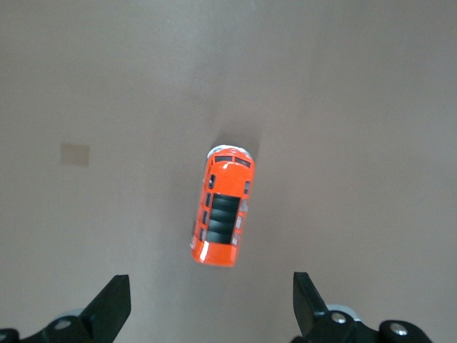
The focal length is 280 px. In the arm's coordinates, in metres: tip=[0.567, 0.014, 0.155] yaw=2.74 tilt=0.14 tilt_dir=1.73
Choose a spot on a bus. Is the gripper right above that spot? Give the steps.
Bus: at (223, 216)
Spot straight below the gripper: (211, 215)
Gap right in the picture ≈ 0.011 m
Gap up in the picture ≈ -0.002 m
Picture right, in the arm's axes = (cos(yaw), sin(yaw)) = (cos(2.74), sin(2.74)) = (-0.920, 0.391)
Picture up, in the arm's axes = (-sin(yaw), cos(yaw)) = (-0.391, -0.920)
Move = gap right × picture right + gap up × picture up = 0.011 × (-0.920, 0.391) + (-0.002) × (-0.391, -0.920) = (-0.009, 0.006) m
Target = tip + move = (0.567, 0.014) + (-0.009, 0.006) = (0.558, 0.020) m
Distance to move = √((-0.009)² + 0.006²) = 0.011 m
Lined up (within 0.02 m)? 0.011 < 0.02, so yes
